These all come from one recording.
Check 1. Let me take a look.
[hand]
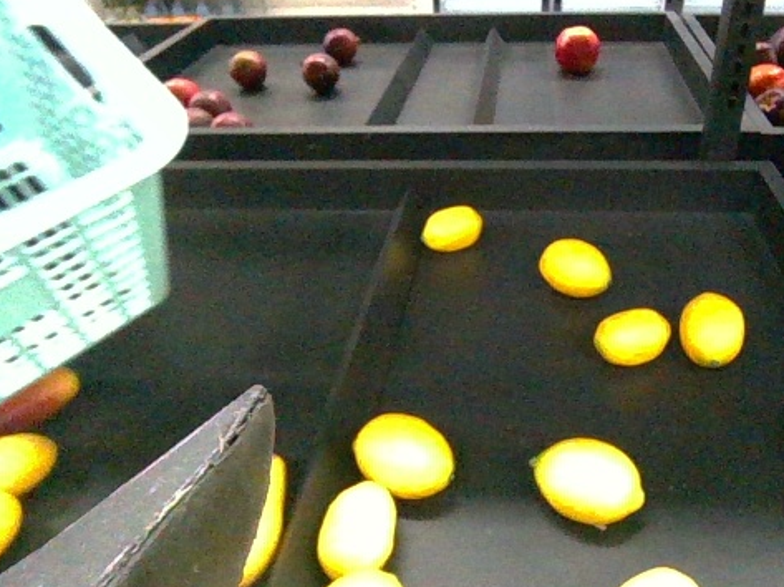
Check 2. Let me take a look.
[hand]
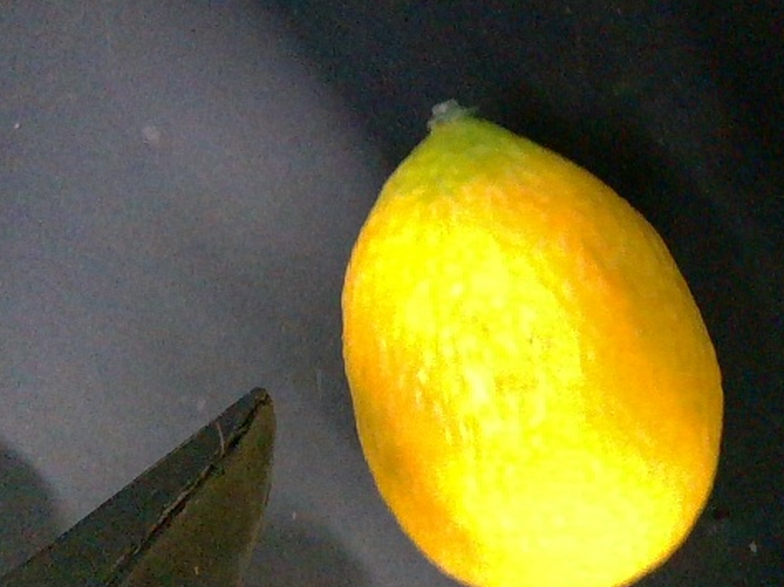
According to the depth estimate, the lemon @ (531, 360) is 90 millimeters from the camera.
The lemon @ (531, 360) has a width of 67 millimeters.
